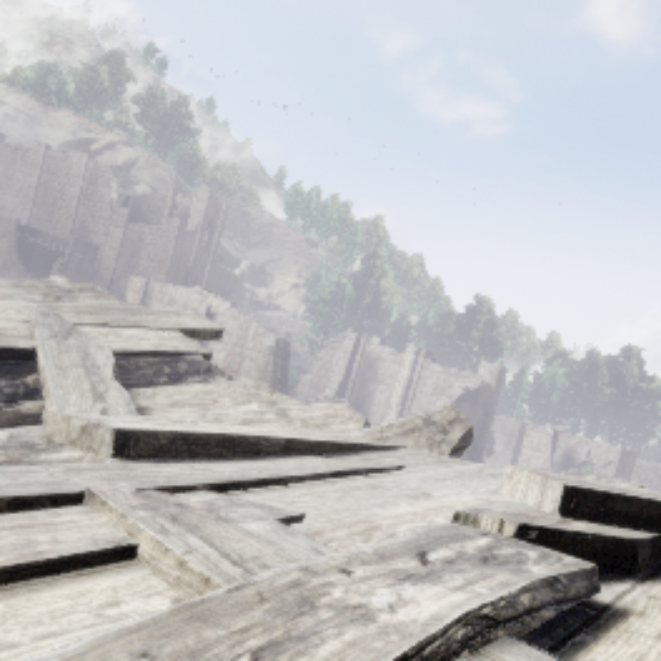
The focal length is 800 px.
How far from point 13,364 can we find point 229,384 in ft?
5.76

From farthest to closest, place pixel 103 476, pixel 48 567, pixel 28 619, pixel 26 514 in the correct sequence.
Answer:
pixel 103 476, pixel 26 514, pixel 48 567, pixel 28 619

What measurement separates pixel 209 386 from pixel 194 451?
2511 millimetres

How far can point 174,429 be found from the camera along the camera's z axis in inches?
171

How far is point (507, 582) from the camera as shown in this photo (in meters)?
2.09

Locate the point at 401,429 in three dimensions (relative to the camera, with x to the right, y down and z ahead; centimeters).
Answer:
(60, 85, 655)

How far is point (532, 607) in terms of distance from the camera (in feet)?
6.73

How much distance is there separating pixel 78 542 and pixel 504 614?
1316 millimetres

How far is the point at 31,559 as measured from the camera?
2.22 m

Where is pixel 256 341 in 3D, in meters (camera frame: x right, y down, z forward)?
(-3.93, 0.86, 44.04)

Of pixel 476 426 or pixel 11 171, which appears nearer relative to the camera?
pixel 476 426

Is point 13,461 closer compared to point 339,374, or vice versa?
point 13,461

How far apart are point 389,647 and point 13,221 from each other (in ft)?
227

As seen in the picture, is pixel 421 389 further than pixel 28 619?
Yes

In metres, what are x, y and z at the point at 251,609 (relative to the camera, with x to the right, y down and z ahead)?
(-0.17, 0.63, 1.75)

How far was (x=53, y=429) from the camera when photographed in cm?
422

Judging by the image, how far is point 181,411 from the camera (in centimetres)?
628

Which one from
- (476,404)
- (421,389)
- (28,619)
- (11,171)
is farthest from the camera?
(11,171)

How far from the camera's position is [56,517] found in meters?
2.79

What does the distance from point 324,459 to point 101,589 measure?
2882 millimetres

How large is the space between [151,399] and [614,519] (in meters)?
4.01

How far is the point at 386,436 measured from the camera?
6455 mm

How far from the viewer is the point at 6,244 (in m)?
65.5
